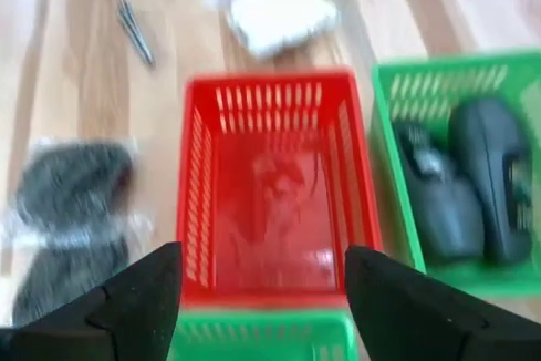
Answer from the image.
To point the jaws dead-on at the green basket at (x=422, y=88), how much should they move horizontally and vertically in the end effector's frame in inches? A rough figure will do.
5 to the right / 1 up

teleop check: sideways distance from claw to the red basket at (x=277, y=205) in inches? A rough figure will do.
1 to the right

how far do the fingers have to go forward to get to the green basket at (x=422, y=88)
(Unit: inches) A rough figure will do.
7

